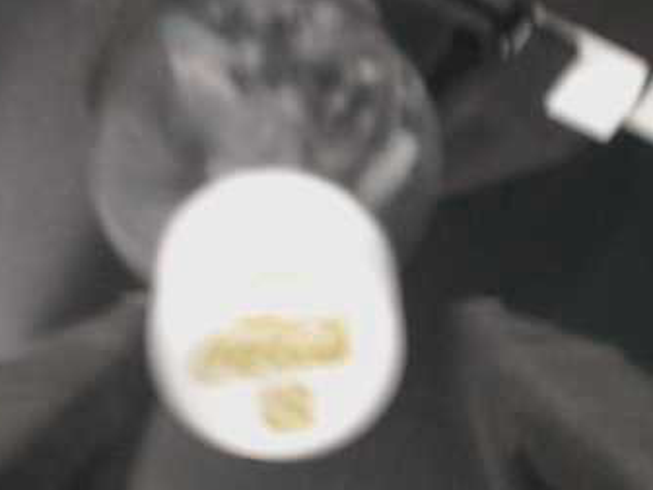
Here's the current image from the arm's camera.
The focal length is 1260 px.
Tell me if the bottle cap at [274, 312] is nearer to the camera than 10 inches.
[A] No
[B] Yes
B
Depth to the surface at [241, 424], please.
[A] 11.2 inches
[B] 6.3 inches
B
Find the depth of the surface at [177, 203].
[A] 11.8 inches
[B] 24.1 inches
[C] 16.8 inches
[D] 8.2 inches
D
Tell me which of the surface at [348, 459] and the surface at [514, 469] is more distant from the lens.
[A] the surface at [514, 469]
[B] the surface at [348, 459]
B
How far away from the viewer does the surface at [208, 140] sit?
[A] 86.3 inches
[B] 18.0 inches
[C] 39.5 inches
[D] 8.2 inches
D
